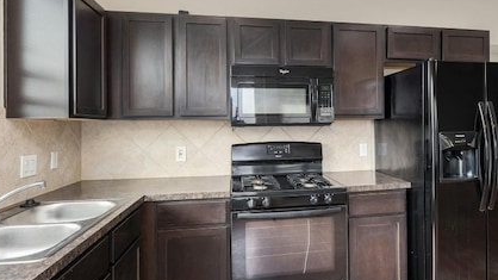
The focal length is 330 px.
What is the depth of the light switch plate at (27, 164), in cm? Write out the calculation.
Opposite edges: (27, 154), (27, 177)
Actual size ≈ 13.3 cm
Apparent size = 177 - 154 = 23 px
Depth = focal length · actual size / apparent size = 330 · 13.3 / 23 = 190.8 cm
